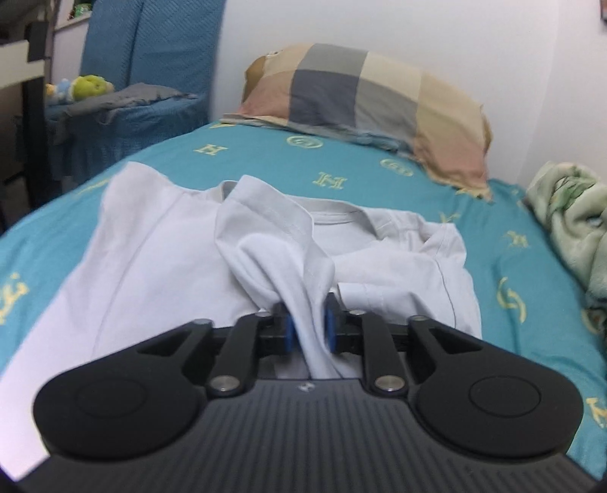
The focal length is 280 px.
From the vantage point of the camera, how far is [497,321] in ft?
0.807

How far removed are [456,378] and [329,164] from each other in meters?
0.464

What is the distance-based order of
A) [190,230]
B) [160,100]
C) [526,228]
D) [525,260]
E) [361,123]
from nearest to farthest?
1. [190,230]
2. [525,260]
3. [526,228]
4. [361,123]
5. [160,100]

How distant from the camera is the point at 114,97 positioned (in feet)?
2.176

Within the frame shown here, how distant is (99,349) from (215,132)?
521 mm

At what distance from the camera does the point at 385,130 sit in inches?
25.32

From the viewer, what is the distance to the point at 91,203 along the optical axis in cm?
27.8

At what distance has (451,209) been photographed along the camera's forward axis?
0.443 metres

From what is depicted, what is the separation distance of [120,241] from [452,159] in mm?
699

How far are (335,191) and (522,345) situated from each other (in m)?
0.318

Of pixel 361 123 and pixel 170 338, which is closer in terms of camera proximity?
pixel 170 338

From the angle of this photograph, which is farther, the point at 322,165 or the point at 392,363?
the point at 322,165

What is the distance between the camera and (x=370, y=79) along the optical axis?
2.168 feet

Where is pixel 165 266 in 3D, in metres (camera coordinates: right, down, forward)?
(-0.099, 0.020, 0.176)

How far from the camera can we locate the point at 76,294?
14.0 cm

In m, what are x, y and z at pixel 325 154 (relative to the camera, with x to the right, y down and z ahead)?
(0.031, -0.158, 0.525)

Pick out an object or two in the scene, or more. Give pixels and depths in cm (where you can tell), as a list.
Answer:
- pale green fleece blanket (569, 224)
- white T-shirt (152, 258): 18.0 cm
- checked pillow (364, 99): 65.1 cm

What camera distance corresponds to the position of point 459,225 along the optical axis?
1.330 ft
